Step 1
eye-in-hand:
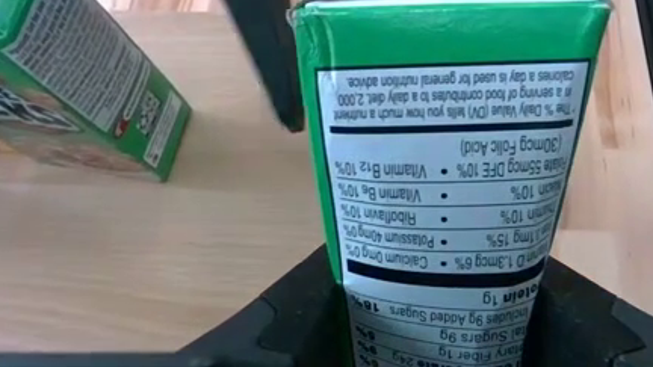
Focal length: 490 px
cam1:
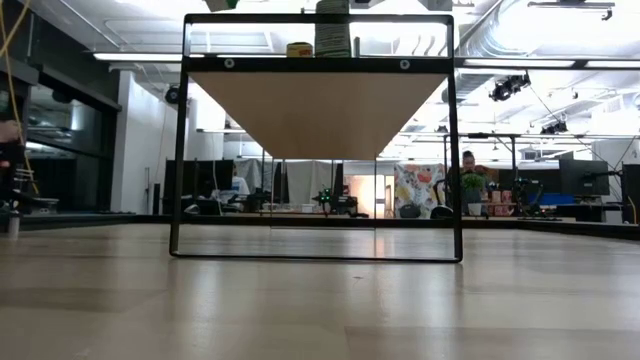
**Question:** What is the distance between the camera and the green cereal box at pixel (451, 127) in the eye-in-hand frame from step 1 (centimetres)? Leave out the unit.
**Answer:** 6.6

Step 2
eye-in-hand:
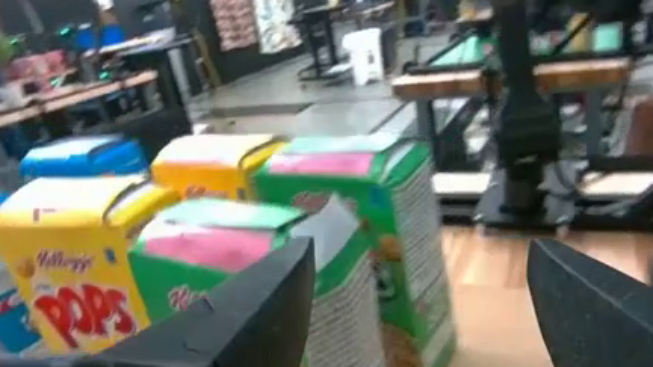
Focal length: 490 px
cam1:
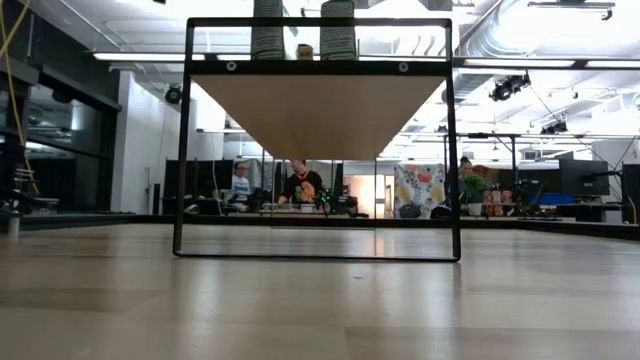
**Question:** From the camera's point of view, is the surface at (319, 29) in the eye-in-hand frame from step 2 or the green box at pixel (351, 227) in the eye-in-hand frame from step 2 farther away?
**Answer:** surface at (319, 29) in the eye-in-hand frame from step 2

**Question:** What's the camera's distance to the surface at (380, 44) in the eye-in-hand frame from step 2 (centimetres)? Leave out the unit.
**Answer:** 564.0

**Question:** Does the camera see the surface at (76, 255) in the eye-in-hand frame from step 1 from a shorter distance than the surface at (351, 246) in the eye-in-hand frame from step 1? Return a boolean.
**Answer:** False

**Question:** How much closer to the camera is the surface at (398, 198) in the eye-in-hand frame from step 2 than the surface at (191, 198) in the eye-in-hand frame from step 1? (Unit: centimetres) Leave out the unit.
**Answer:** 5.7

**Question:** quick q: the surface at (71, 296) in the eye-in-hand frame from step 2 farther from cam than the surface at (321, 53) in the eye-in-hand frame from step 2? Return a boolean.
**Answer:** False

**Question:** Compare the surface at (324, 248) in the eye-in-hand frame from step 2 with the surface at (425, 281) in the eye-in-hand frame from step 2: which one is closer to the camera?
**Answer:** surface at (324, 248) in the eye-in-hand frame from step 2

